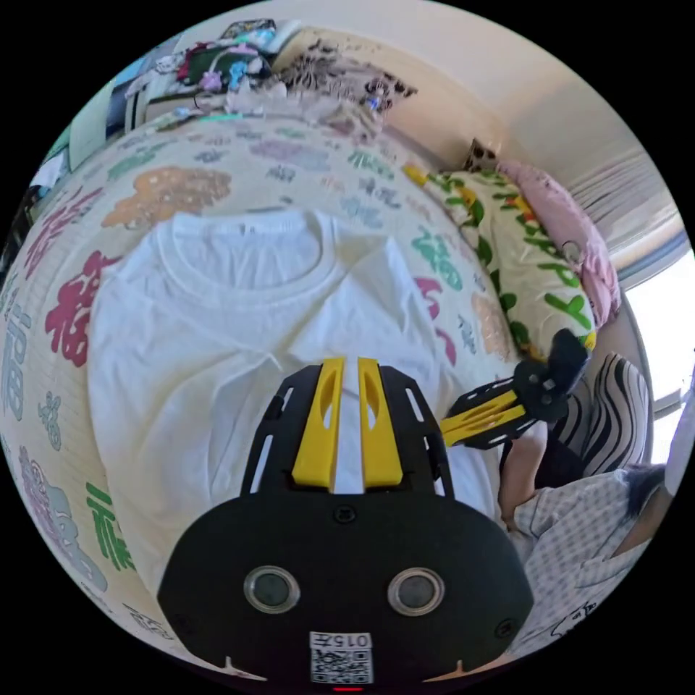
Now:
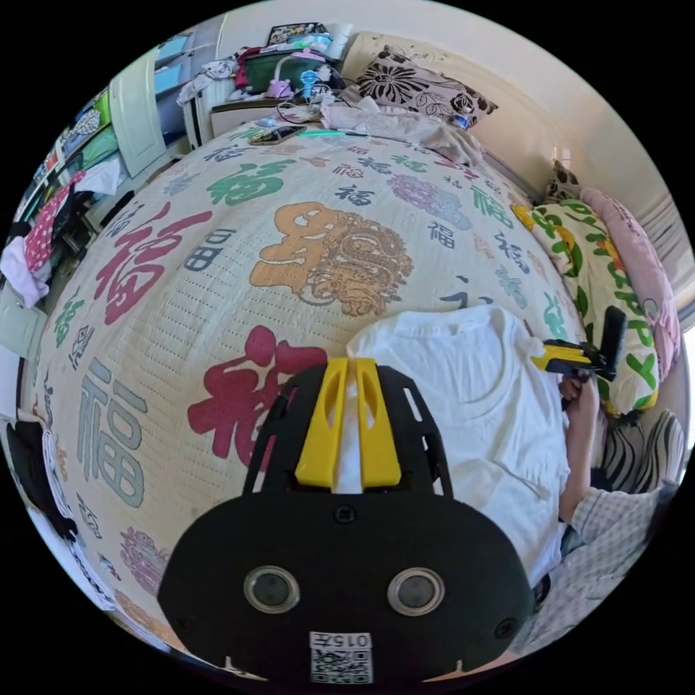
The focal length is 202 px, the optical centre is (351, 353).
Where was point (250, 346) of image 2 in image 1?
[86, 265]
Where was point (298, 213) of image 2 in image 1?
[154, 175]
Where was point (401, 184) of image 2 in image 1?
[265, 146]
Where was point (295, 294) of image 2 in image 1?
[124, 226]
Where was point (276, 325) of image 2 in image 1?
[105, 248]
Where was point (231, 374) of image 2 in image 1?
[71, 286]
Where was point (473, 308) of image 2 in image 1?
[280, 213]
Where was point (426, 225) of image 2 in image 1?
[266, 168]
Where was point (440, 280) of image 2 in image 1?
[256, 201]
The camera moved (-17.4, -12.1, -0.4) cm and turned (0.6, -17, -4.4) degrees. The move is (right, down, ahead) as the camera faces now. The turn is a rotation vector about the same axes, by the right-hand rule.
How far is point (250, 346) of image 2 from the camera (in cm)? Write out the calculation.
Same point in image 1: (86, 265)
Lens distortion: too large to triangulate
Depth ≈ 18.0 cm
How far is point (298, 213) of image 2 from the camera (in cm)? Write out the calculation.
Same point in image 1: (154, 175)
Lens distortion: too large to triangulate
Depth ≈ 24.1 cm
